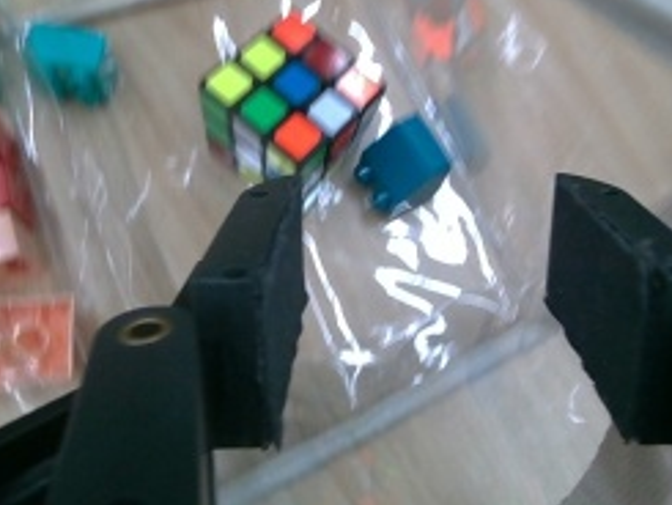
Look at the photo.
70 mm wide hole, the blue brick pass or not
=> yes
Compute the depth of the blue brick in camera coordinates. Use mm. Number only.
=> 280
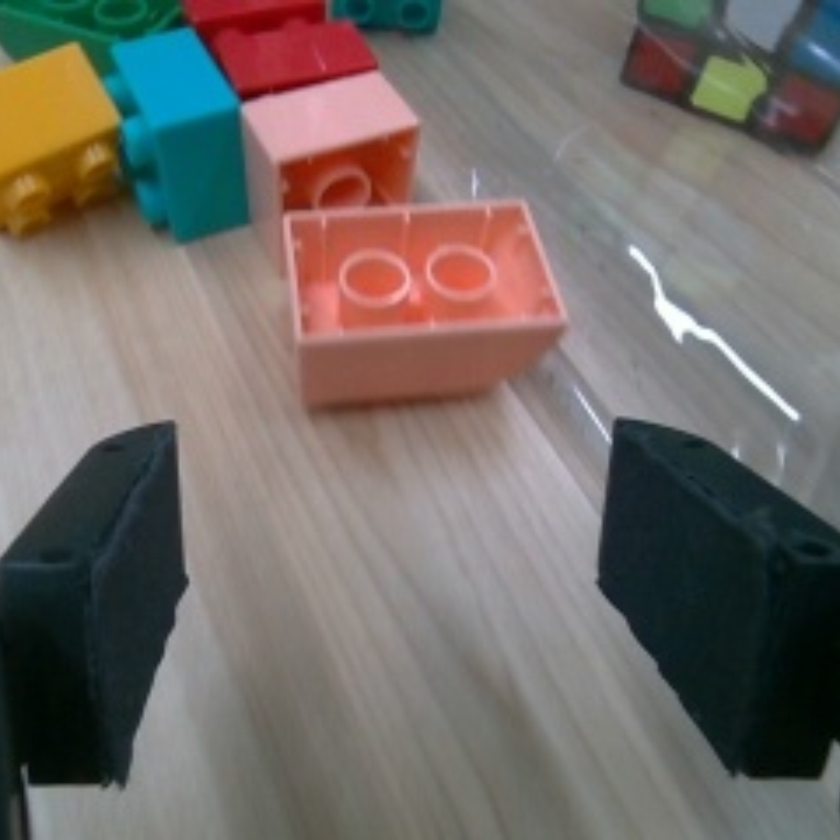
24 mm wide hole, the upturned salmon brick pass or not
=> no
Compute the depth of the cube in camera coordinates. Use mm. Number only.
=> 189
